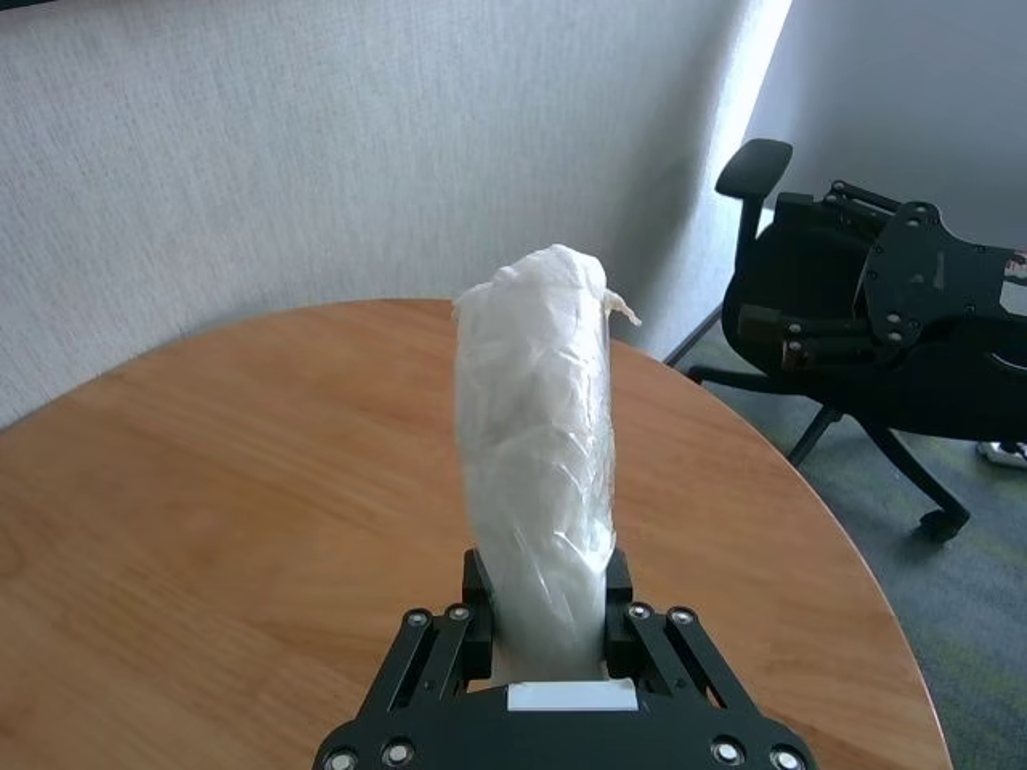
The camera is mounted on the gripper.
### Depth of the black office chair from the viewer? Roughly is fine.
Roughly 302 mm

